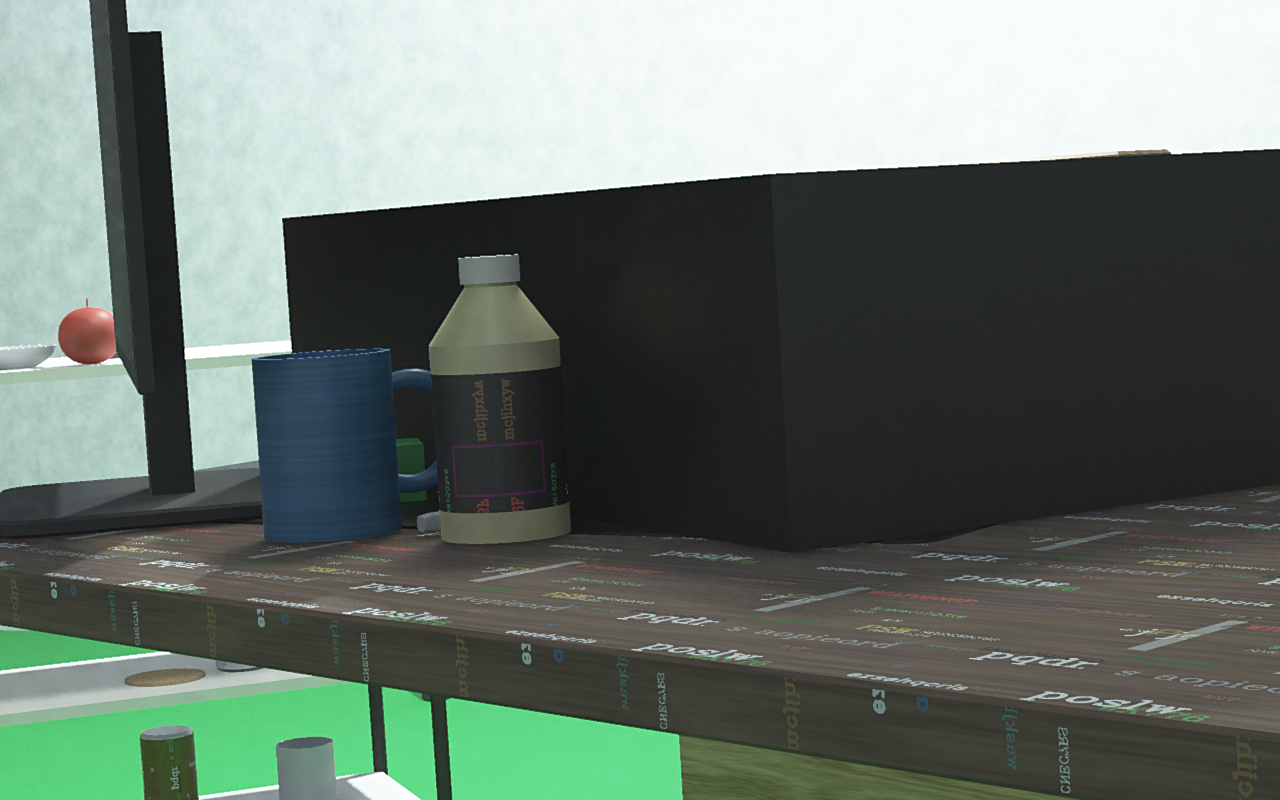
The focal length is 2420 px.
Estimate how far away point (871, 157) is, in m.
5.047
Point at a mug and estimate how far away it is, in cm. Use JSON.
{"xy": [331, 444], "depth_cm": 122.9}
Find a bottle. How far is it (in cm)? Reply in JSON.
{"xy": [498, 413], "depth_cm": 117.8}
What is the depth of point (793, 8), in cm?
508.7
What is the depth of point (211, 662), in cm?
302.6
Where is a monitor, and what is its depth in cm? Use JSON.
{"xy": [170, 399], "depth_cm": 141.8}
